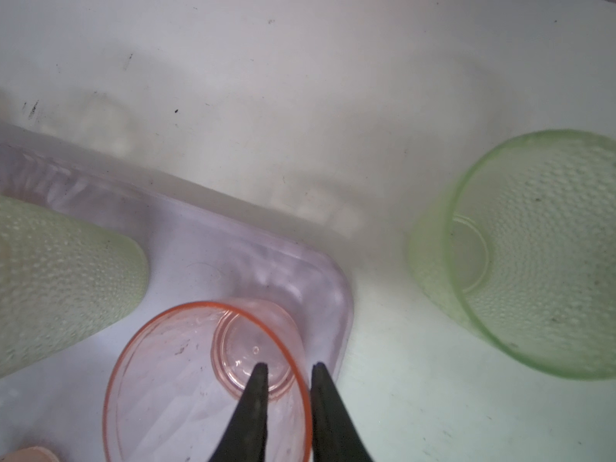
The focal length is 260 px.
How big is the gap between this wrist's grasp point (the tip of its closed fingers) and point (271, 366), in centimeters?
7.3

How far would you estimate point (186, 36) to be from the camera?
19.0cm

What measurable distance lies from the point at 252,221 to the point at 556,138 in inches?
5.73

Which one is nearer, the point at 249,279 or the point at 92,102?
the point at 249,279

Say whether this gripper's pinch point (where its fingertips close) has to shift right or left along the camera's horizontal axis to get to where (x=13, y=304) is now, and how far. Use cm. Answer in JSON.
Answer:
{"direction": "left", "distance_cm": 9.7}

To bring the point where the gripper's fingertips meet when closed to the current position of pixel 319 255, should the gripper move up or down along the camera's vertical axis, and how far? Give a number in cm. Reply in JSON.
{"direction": "up", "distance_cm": 3.5}

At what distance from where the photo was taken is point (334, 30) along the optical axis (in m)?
0.183

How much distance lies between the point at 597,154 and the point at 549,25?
5.61 inches

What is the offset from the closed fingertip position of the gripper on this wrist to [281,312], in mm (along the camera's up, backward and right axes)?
(1, -68, -9)

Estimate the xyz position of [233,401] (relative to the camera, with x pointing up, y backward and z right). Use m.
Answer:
(-0.099, -0.160, -0.047)

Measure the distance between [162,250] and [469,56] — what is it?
238 mm

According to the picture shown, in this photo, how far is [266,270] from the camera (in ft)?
0.546

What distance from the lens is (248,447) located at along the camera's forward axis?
0.197ft

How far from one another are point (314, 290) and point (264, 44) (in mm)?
167

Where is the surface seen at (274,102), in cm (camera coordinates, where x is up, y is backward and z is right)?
(8.4, -18.0, -2.4)

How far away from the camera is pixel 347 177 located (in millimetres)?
172

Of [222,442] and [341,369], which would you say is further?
[341,369]

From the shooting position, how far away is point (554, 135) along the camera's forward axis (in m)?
0.090

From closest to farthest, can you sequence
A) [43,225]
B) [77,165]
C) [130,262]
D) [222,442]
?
[222,442] < [43,225] < [130,262] < [77,165]

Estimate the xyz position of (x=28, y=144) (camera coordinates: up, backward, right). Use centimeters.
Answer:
(6.4, -18.7, -22.1)

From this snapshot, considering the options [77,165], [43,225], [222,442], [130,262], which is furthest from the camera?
[77,165]

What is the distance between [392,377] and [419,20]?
0.219 metres

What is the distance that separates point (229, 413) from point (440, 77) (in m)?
0.241

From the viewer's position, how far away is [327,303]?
163mm

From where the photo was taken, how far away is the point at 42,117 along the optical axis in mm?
190

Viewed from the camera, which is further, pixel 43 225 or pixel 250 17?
pixel 250 17

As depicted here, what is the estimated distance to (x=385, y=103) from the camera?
0.577 feet
